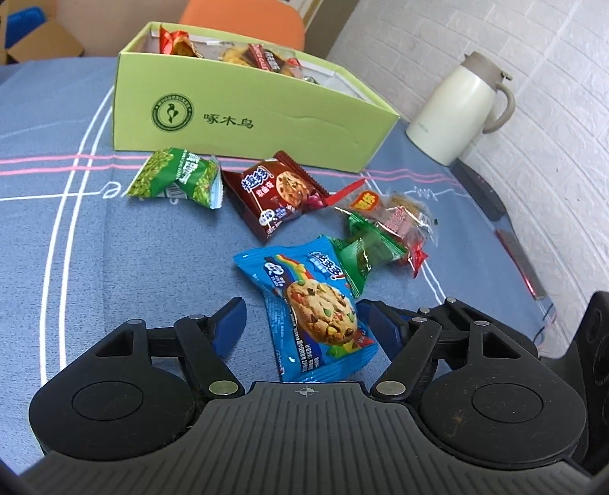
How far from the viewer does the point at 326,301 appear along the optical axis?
159mm

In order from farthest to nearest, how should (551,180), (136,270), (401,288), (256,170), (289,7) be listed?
(289,7), (551,180), (401,288), (256,170), (136,270)

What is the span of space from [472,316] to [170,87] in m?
0.276

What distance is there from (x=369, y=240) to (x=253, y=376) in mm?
129

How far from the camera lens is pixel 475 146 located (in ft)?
1.847

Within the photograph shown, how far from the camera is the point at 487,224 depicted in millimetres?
459

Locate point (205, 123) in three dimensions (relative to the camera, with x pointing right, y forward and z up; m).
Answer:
(-0.089, 0.215, 0.099)

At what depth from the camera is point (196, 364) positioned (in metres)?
0.068

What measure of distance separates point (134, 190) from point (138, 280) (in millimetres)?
67

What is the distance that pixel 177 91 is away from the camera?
0.182m

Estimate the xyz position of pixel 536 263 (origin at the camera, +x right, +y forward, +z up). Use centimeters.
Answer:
(47.1, 45.4, -4.8)

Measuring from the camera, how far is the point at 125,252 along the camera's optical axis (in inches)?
5.91

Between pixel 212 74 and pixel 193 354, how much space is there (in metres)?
0.199

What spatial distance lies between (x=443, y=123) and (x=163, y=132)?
0.516m

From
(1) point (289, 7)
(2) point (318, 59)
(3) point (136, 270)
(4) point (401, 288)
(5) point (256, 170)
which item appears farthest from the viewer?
(1) point (289, 7)

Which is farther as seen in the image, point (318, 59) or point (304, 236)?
point (318, 59)

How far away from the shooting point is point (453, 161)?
1.846 feet

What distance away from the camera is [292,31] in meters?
0.624

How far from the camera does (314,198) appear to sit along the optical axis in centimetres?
23.7

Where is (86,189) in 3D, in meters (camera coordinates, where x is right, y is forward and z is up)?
(-0.166, 0.160, 0.038)

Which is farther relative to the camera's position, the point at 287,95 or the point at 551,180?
the point at 551,180

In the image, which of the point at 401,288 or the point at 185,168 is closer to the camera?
the point at 185,168

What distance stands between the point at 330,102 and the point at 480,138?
0.499 meters
